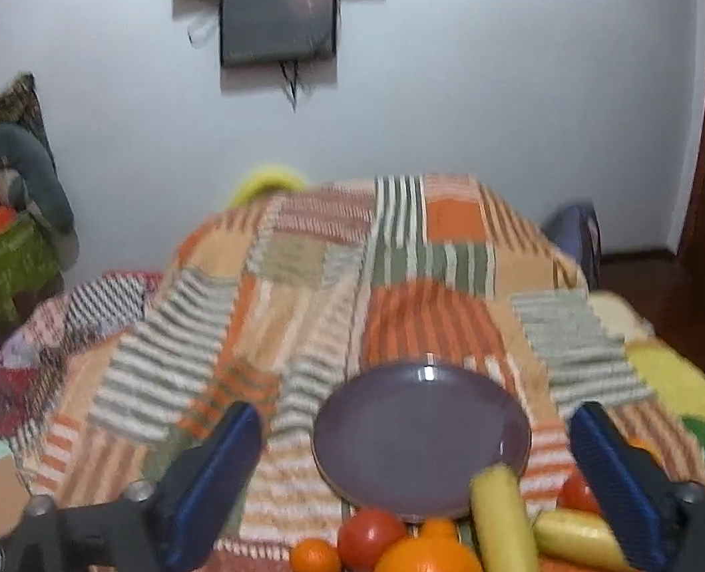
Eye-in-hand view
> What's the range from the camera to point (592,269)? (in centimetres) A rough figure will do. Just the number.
145
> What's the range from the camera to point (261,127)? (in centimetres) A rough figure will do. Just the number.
136
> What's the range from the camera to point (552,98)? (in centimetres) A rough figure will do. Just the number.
141
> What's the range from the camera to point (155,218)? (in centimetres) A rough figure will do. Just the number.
145
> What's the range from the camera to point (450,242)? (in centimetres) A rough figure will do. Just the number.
68
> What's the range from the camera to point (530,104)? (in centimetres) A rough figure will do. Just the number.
142
